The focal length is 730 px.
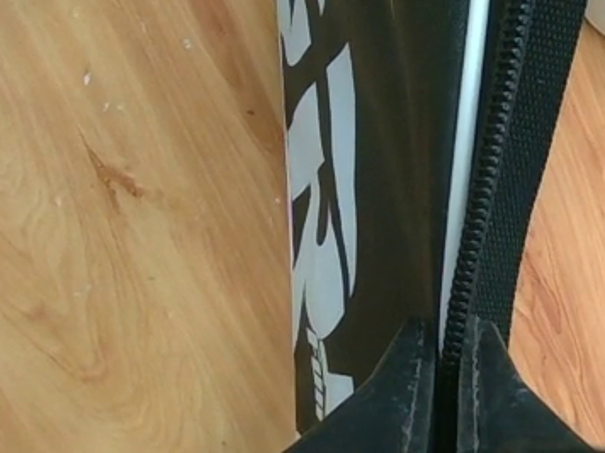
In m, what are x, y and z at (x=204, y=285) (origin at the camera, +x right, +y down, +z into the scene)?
(-0.035, 0.023, 0.289)

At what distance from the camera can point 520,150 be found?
118mm

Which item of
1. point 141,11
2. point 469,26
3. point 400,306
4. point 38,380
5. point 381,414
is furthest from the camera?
point 141,11

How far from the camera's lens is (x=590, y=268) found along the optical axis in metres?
0.39

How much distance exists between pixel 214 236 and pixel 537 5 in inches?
7.78

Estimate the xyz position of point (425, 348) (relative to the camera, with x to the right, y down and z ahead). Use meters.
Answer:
(0.020, 0.020, 0.118)

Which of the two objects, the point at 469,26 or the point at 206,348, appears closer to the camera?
the point at 469,26

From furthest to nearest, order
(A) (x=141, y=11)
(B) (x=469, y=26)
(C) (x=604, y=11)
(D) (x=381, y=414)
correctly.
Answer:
1. (C) (x=604, y=11)
2. (A) (x=141, y=11)
3. (B) (x=469, y=26)
4. (D) (x=381, y=414)

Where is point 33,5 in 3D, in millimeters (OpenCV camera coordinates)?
(-88, -74, 269)

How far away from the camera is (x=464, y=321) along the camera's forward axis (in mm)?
116

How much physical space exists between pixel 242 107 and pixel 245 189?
0.107 ft

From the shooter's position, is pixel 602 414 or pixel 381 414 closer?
pixel 381 414

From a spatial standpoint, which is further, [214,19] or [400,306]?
[214,19]

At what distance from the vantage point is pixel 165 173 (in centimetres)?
28.5

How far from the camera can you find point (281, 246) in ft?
1.00

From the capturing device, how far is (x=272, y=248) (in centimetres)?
30.3

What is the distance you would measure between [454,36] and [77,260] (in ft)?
0.61

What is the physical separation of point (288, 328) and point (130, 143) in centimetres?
9.3

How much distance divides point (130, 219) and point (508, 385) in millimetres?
201

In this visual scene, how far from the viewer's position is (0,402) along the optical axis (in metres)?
0.26

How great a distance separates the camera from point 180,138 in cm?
28.9

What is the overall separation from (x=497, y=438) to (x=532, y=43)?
6.4 cm

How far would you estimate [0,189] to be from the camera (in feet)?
0.85
